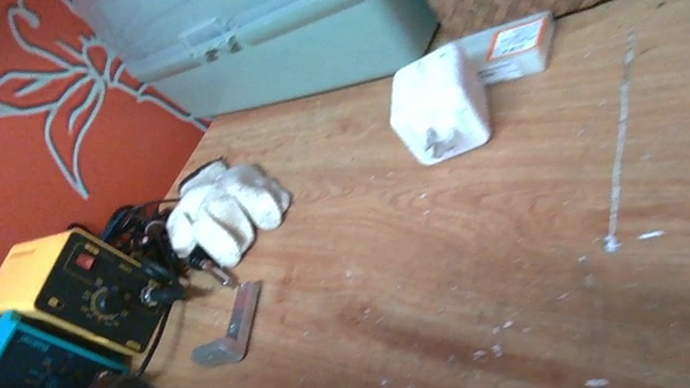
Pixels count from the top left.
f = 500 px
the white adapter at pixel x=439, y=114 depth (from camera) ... 14 inches
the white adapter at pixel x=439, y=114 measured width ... 3 inches
